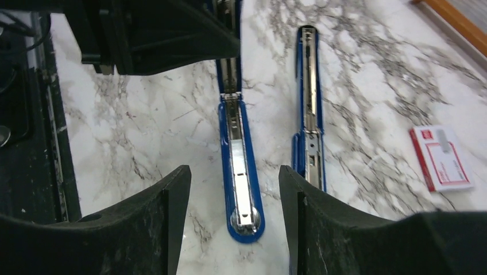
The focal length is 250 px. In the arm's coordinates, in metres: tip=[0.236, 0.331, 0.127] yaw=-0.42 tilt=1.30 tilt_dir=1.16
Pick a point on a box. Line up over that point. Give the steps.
Box: pixel (447, 172)
Spot straight below the gripper: (243, 199)
Gap right in the image: about 0.200 m
Gap up in the image: about 0.026 m
Image right, in the arm's axes = (cos(yaw), sin(yaw)) = (cos(-0.42), sin(-0.42)) = (0.913, -0.408)
Image up, in the arm's axes = (-sin(yaw), cos(yaw)) = (0.408, 0.913)
Move = gap right * image right + gap up * image up = 0.200 * (0.913, -0.408) + 0.026 * (0.408, 0.913) = (0.193, -0.058) m
New position = tip + move = (0.236, 0.331) + (0.193, -0.058) = (0.429, 0.273) m
Distance to move = sqrt(0.193^2 + (-0.058)^2) = 0.202 m
Lined up before moving (within 0.02 m)? 0.202 >= 0.02, so no
